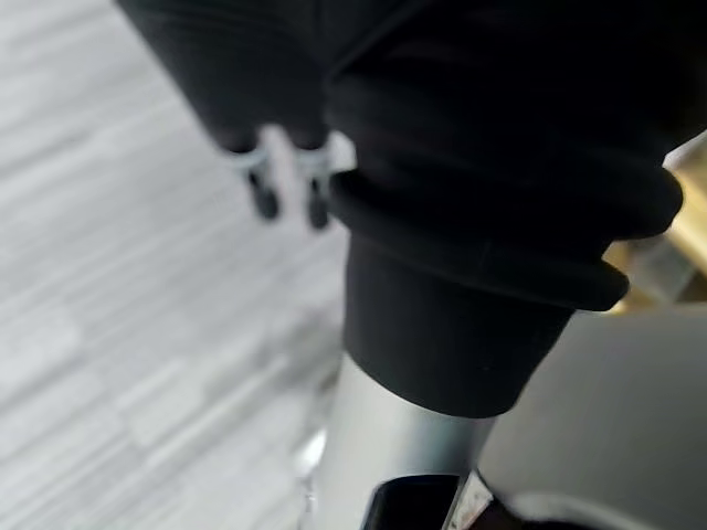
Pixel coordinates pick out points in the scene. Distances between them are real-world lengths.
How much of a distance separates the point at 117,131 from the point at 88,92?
116 millimetres

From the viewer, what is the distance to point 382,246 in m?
0.102

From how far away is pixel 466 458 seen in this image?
5.21 inches

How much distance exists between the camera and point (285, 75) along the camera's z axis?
0.331ft

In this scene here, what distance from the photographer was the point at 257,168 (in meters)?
0.153

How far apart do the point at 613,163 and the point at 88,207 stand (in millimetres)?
755

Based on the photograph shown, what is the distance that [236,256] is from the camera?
0.605 meters

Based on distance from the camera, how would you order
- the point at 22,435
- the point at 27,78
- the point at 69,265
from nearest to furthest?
the point at 22,435, the point at 69,265, the point at 27,78

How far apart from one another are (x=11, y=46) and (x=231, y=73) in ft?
3.266

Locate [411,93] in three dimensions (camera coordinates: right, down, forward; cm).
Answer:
(1.1, -4.0, 7.3)

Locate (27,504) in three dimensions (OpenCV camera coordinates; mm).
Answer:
(-459, 302, 466)

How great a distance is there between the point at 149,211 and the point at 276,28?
25.37 inches

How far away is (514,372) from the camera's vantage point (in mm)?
115

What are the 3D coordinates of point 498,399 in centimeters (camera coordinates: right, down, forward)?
(4.8, 4.0, 12.0)

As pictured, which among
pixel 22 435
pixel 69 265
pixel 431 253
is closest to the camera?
pixel 431 253

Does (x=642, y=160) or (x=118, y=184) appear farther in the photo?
(x=118, y=184)

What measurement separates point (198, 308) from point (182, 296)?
3.4cm

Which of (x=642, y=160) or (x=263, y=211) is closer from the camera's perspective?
(x=642, y=160)

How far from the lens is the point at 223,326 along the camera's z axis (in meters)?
0.568

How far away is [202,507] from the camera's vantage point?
0.495 m

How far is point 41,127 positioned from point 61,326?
395 millimetres

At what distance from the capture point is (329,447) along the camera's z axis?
150 mm
